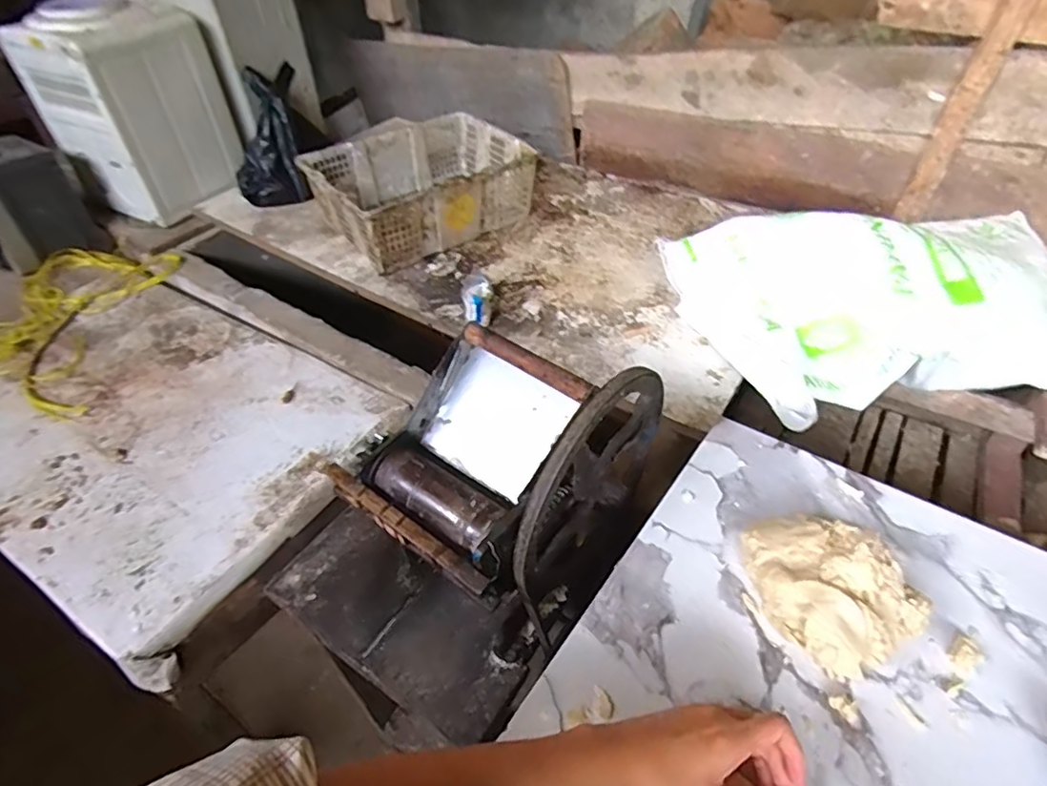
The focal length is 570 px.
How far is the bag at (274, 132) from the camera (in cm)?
145.8
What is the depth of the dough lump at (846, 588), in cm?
47.9
